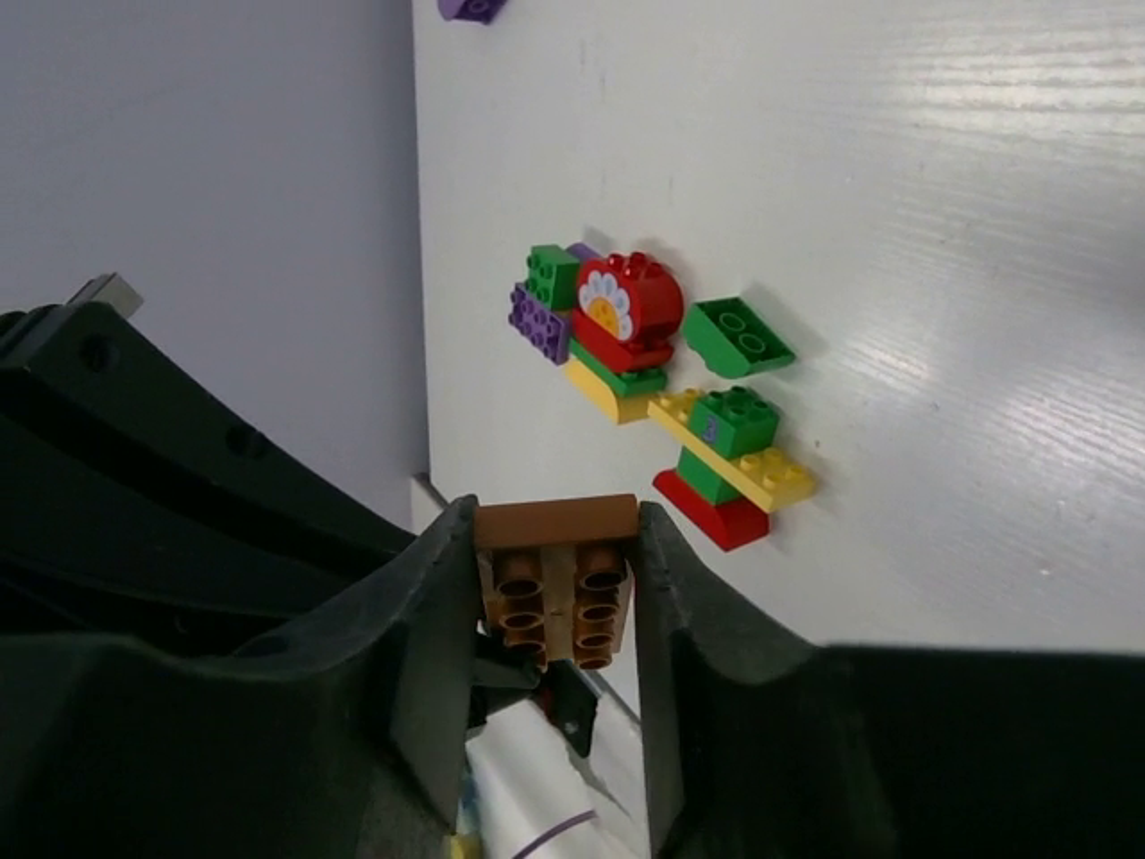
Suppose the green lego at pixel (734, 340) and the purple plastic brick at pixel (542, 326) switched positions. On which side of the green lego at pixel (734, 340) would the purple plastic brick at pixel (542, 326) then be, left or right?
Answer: Right
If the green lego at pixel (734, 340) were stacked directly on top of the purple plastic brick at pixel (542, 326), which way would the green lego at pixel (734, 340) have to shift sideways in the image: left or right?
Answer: Left
